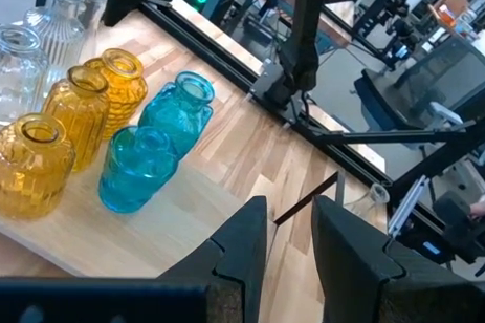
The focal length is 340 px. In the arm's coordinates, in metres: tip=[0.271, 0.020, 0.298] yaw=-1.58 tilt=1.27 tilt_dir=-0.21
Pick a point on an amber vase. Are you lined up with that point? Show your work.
Amber vase: at (31, 151)
Where the gripper would land if lowered vertically: below the picture
Error right in the picture ≈ -0.116 m
Error up in the picture ≈ 0.129 m
Picture right, in the arm's axes = (cos(yaw), sin(yaw)) = (cos(-1.58), sin(-1.58)) = (-0.009, -1.000)
Picture up, in the arm's axes = (-sin(yaw), cos(yaw)) = (1.000, -0.009)
Move = error right * picture right + error up * picture up = -0.116 * (-0.009, -1.000) + 0.129 * (1.000, -0.009) = (0.130, 0.115) m
New position = tip + move = (0.271, 0.020) + (0.130, 0.115) = (0.401, 0.135) m
Length of the move = sqrt(0.130^2 + 0.115^2) = 0.174 m
Lined up (within 0.02 m)? 0.174 >= 0.02, so no
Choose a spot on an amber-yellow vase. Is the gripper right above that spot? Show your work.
Amber-yellow vase: at (117, 64)
Where the gripper would land if lowered vertically: below the picture
Error right in the picture ≈ -0.099 m
Error up in the picture ≈ 0.270 m
Picture right, in the arm's axes = (cos(yaw), sin(yaw)) = (cos(-1.58), sin(-1.58)) = (-0.009, -1.000)
Picture up, in the arm's axes = (-sin(yaw), cos(yaw)) = (1.000, -0.009)
Move = error right * picture right + error up * picture up = -0.099 * (-0.009, -1.000) + 0.270 * (1.000, -0.009) = (0.271, 0.097) m
New position = tip + move = (0.271, 0.020) + (0.271, 0.097) = (0.542, 0.117) m
Length of the move = sqrt(0.271^2 + 0.097^2) = 0.288 m
Lined up (within 0.02 m)? 0.288 >= 0.02, so no
